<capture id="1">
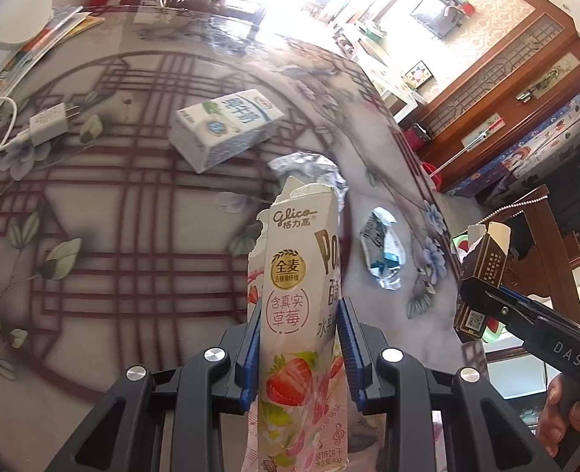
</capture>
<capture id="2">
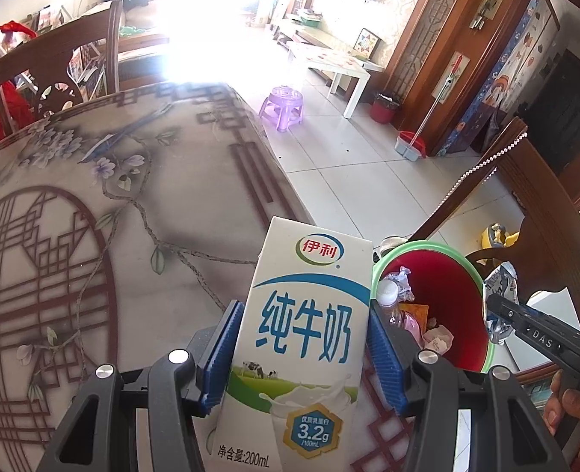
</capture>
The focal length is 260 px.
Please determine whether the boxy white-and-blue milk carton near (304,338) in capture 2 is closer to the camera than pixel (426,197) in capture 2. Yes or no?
Yes
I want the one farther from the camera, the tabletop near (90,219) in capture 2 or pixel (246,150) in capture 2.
Pixel (246,150) in capture 2.
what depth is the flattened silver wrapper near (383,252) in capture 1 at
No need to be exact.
Approximately 25 cm.
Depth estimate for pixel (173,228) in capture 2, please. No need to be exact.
Approximately 28 cm.
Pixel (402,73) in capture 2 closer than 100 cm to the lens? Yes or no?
No
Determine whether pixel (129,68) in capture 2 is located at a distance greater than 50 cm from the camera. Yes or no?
Yes
